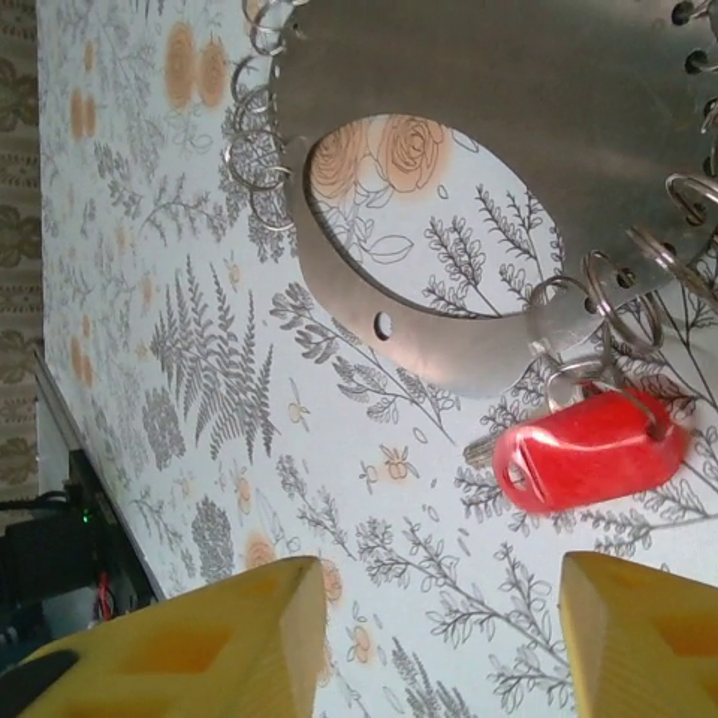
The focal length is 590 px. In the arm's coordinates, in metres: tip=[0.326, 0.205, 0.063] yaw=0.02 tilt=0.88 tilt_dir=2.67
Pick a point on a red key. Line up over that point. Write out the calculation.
Red key: pixel (588, 449)
Spot straight below the gripper: (602, 511)
Error right in the picture ≈ 0.000 m
Error up in the picture ≈ 0.015 m
Picture right, in the arm's axes = (cos(yaw), sin(yaw)) = (cos(0.02), sin(0.02)) = (1.000, 0.020)
Picture up, in the arm's axes = (-sin(yaw), cos(yaw)) = (-0.020, 1.000)
Move = error right × picture right + error up × picture up = 0.000 × (1.000, 0.020) + 0.015 × (-0.020, 1.000) = (0.000, 0.015) m
New position = tip + move = (0.326, 0.205) + (0.000, 0.015) = (0.326, 0.220) m
Length of the move = √(0.000² + 0.015²) = 0.015 m
Lined up to begin with (within 0.02 m)? 0.015 < 0.02, so yes
